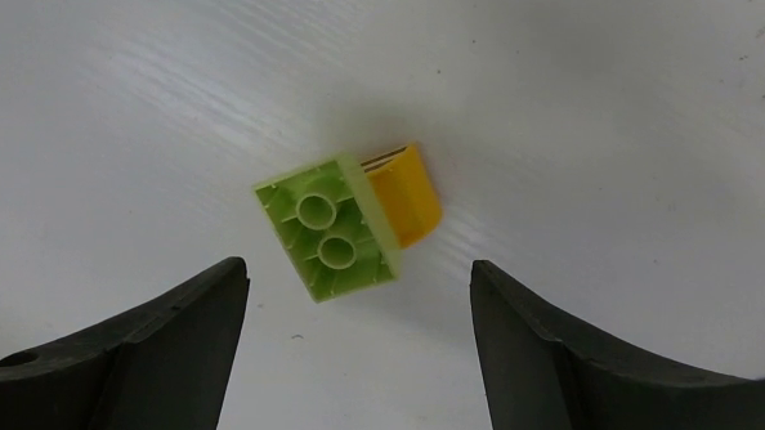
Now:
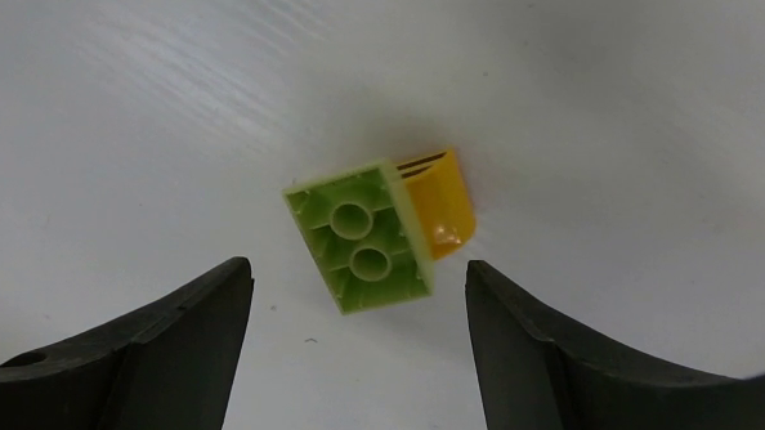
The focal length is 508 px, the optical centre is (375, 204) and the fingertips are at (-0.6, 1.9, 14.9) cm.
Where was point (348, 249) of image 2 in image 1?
[317, 239]
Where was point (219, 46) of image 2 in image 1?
[194, 60]
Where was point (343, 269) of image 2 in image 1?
[314, 259]
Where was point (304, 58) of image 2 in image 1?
[273, 66]
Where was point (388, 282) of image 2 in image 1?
[355, 269]
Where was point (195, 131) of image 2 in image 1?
[176, 140]
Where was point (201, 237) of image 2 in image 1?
[188, 240]
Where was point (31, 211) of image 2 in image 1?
[29, 223]
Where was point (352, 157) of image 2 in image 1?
[322, 156]
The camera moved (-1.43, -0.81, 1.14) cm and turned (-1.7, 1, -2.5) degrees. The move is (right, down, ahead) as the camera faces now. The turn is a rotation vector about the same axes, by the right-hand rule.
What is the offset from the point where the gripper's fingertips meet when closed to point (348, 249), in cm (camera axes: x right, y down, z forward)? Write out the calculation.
Same point in image 1: (317, 239)
Lens distortion: small
With the camera's turn undone = (317, 239) rotated by (1.7, -1, 2.5) degrees = (307, 221)
Shift in x = 307 - 348 = -41 px
Pixels from centre = 307 - 375 = -68 px
Depth = (focal length * move right - pixels from centre * move ahead) / shift = (508 * (-1.43) - (-68) * 1.14) / (-41) = (-726.44 - (-77.52)) / (-41) = -648.92 / (-41) = 15.8 cm
Right of the camera = (x - centre x) * depth / focal length = (348 - 375) * 15.8 / 508 = -0.8 cm
Down from the camera = (y - centre y) * depth / focal length = (249 - 204) * 15.8 / 508 = 1.4 cm
From the fingertips = (right, down, depth) - fingertips = (-0.8, 1.4, 15.8) - (-0.6, 1.9, 14.9) = (-0.2, -0.5, 0.9) cm
Between the fingers? maybe
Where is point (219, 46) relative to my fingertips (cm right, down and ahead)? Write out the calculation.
Same point in image 1: (194, 60)
Lens distortion: small
With the camera's turn undone = (194, 60) rotated by (1.7, -1, 2.5) degrees = (189, 34)
Shift in x = 189 - 219 = -30 px
Pixels from centre = 189 - 375 = -186 px
Depth = (focal length * move right - pixels from centre * move ahead) / shift = (508 * (-1.43) - (-186) * 1.14) / (-30) = (-726.44 - (-212.04)) / (-30) = -514.4 / (-30) = 17.1 cm
Right of the camera = (x - centre x) * depth / focal length = (219 - 375) * 17.1 / 508 = -5.3 cm
Down from the camera = (y - centre y) * depth / focal length = (46 - 204) * 17.1 / 508 = -5.3 cm
From the fingertips = (right, down, depth) - fingertips = (-5.3, -5.3, 17.1) - (-0.6, 1.9, 14.9) = (-4.7, -7.2, 2.2) cm
Between the fingers? no
